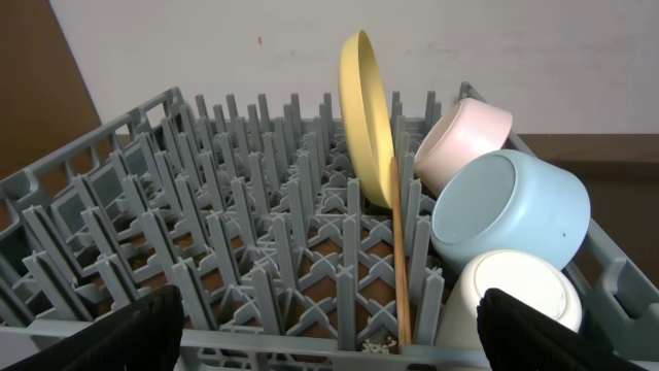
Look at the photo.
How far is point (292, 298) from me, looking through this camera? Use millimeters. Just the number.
284
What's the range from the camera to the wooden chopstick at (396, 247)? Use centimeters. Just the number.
28.8
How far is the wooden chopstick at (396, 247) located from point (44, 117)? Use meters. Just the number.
0.613
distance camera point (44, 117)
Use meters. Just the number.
0.546
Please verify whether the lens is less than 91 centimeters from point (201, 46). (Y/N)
Y
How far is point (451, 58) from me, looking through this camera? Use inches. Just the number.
21.0
